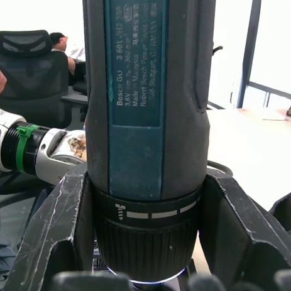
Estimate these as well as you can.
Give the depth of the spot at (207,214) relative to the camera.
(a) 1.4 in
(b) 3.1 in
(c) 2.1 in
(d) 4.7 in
(b)
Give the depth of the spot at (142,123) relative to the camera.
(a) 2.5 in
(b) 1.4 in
(a)
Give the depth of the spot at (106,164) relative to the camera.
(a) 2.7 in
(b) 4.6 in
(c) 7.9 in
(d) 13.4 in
(a)
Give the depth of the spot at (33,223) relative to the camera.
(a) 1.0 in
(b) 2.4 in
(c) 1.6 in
(b)
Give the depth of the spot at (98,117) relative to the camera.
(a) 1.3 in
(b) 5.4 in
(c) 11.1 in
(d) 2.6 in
(d)
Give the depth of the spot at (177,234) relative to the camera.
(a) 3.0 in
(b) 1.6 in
(a)
